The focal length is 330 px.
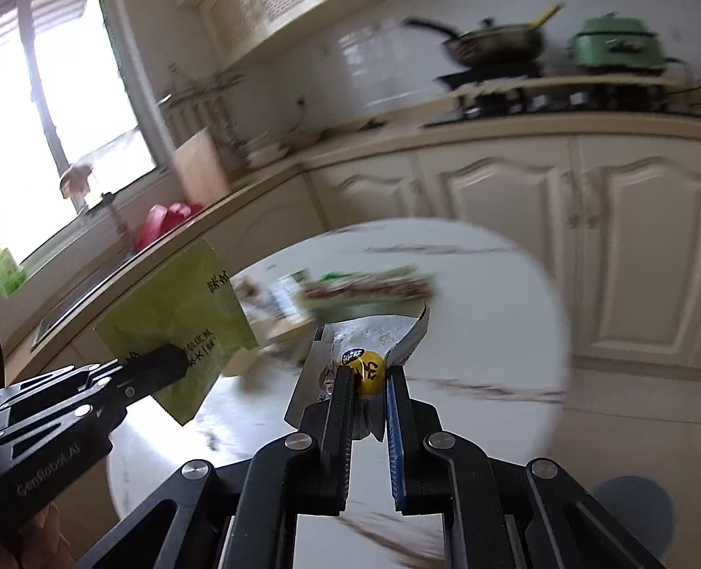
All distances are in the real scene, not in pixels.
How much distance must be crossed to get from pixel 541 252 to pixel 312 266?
1.892 ft

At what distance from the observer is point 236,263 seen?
2.886ft

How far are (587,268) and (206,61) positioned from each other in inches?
63.96

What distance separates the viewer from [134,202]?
101.3 cm

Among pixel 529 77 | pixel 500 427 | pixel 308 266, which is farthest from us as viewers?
pixel 529 77

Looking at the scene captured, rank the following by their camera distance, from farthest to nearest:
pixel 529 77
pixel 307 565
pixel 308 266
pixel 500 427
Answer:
pixel 529 77 > pixel 308 266 > pixel 500 427 > pixel 307 565

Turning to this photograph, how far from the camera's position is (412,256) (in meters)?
0.406

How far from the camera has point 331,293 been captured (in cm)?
31.2

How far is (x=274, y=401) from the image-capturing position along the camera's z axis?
0.912ft

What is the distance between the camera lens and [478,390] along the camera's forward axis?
8.37 inches

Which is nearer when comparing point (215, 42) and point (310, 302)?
point (310, 302)

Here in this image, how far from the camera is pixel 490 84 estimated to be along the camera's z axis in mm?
647

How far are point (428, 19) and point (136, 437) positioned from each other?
56.67 inches

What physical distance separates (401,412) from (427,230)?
393 mm

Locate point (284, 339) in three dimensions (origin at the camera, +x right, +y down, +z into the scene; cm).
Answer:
(-6.2, 5.1, 30.5)

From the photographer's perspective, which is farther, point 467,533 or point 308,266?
point 308,266

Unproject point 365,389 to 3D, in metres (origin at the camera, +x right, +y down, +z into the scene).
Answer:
(0.005, 0.037, 0.113)

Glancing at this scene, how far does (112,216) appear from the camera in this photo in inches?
37.15

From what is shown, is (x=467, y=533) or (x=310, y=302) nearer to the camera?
(x=467, y=533)

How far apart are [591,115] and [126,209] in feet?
4.554

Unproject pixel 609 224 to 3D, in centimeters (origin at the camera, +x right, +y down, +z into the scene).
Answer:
(57.0, -13.9, 57.0)

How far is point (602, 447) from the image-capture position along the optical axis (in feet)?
2.017

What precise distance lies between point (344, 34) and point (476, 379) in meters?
1.476
